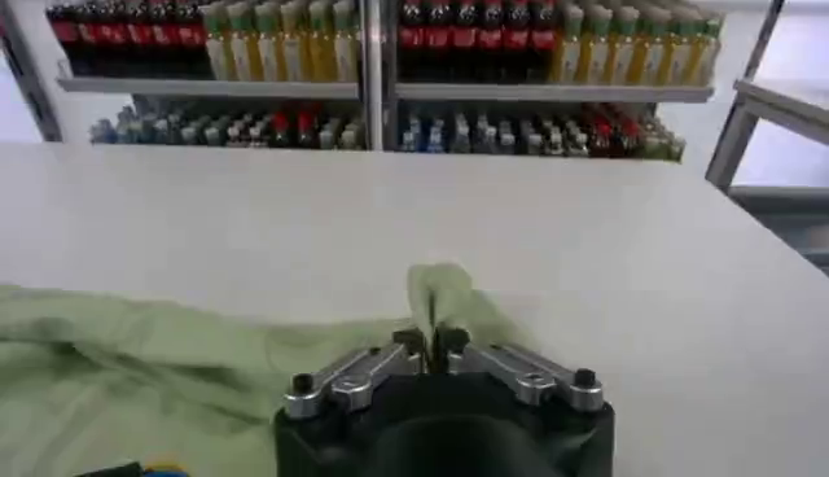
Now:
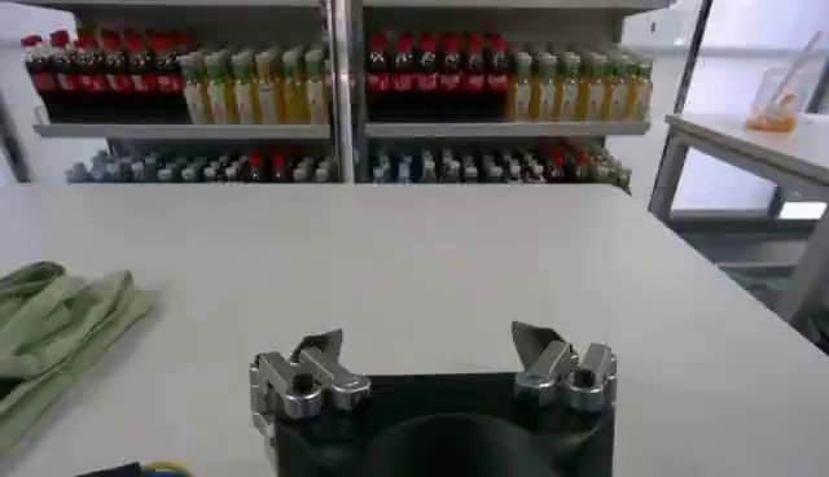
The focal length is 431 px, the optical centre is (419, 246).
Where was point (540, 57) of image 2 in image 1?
[593, 11]
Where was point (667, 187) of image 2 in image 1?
[728, 161]
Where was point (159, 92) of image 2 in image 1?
[181, 45]
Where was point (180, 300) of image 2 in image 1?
[179, 285]
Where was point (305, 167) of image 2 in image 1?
[331, 129]
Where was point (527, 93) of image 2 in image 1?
[576, 53]
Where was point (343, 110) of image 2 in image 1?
[373, 68]
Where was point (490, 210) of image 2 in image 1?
[536, 188]
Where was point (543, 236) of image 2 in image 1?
[599, 222]
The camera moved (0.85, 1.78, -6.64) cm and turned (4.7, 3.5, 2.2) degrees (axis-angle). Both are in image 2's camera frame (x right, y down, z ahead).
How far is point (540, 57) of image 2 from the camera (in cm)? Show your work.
In image 1: (593, 11)
Lens distortion: small
Corrected for the turn = (593, 11) rotated by (-4.7, -3.5, -2.2) degrees = (549, 54)
Parallax in x = 549 - 540 = 9 px, too small to triangulate
Depth by eye: about 127.2 cm
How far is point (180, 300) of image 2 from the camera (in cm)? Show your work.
In image 1: (179, 285)
Lens distortion: small
Corrected for the turn = (179, 285) rotated by (-4.7, -3.5, -2.2) degrees = (143, 333)
Parallax in x = 143 - 180 = -37 px
Pixels from centre = 143 - 419 = -276 px
Depth = (focal length * move right - pixels from centre * move ahead) / parallax = (431 * 0.85 - (-276) * (-6.64)) / (-37) = (366.35 - 1832.64) / (-37) = -1466.29 / (-37) = 39.6 cm
